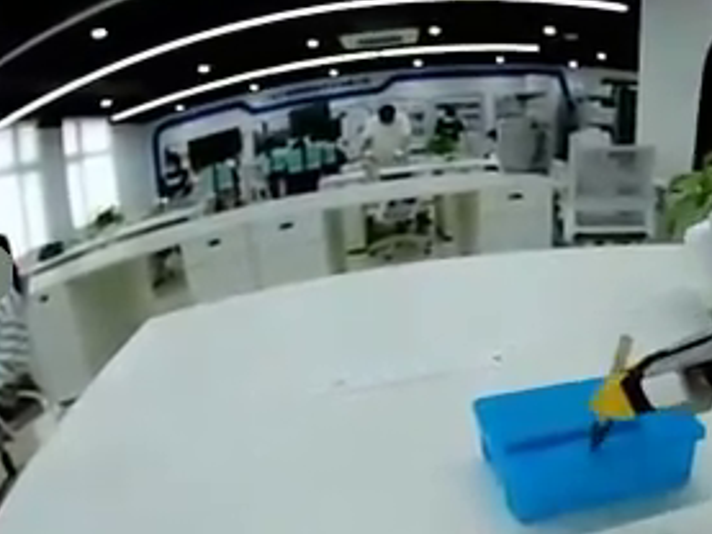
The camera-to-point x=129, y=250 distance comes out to 3.13 metres.
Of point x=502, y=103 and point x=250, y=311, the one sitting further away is point x=502, y=103.
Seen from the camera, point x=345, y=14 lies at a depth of 5.49 metres.
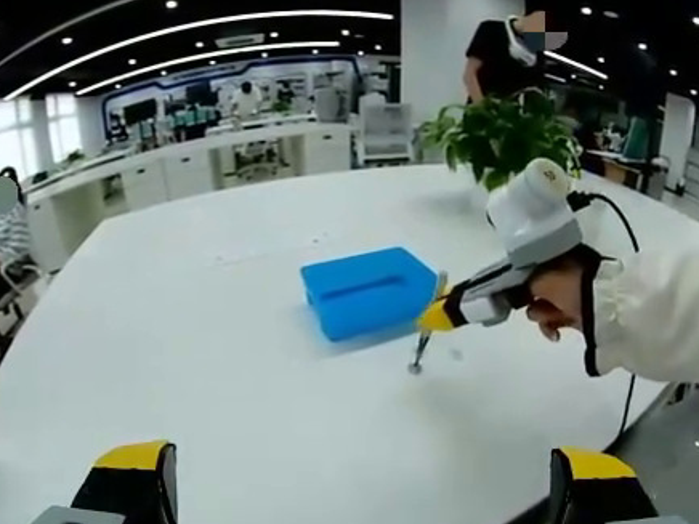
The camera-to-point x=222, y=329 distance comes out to 0.45 metres.
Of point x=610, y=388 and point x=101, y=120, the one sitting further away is point x=101, y=120.
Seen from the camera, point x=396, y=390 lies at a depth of 0.34 metres.
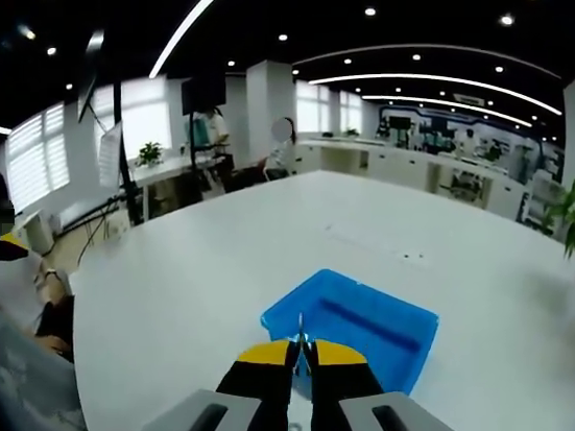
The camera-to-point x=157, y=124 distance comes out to 3.48 metres.
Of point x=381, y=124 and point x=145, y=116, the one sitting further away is point x=381, y=124.
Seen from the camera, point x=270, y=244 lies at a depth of 0.46 metres.
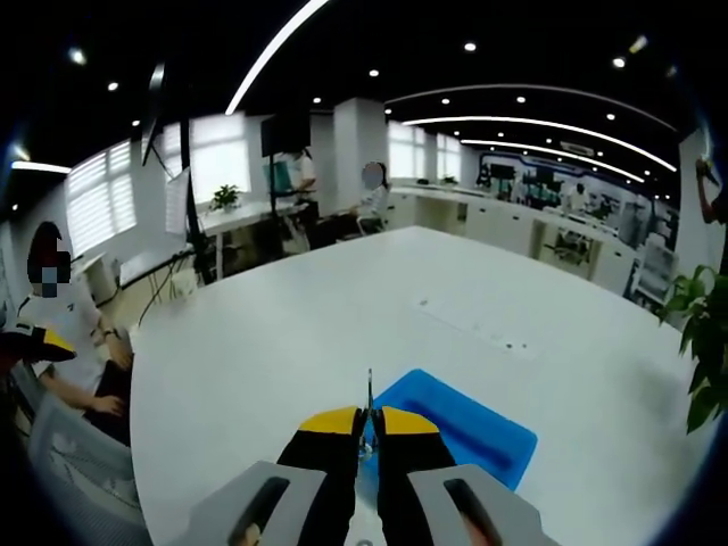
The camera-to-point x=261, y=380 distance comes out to 0.31 metres.
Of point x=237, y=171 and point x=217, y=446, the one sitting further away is point x=237, y=171.
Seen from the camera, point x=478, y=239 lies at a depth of 2.44 metres.
